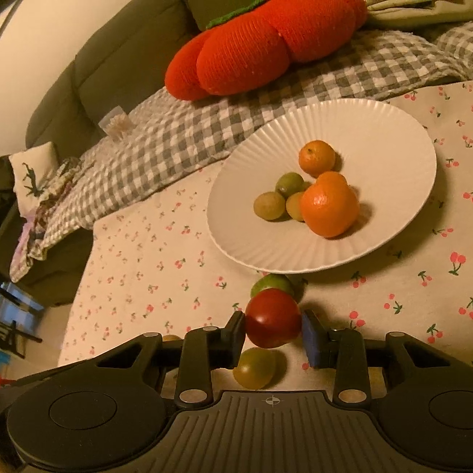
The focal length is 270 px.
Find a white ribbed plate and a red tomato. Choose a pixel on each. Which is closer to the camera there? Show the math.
White ribbed plate: at (389, 131), depth ≈ 21.7 cm
Red tomato: at (272, 317), depth ≈ 13.3 cm
Compare the depths: 13.3 < 21.7
Answer: red tomato
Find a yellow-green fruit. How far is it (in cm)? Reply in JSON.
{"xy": [255, 368], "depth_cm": 16.9}
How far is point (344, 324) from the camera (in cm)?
18.0
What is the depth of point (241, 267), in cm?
24.5
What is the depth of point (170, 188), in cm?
39.4
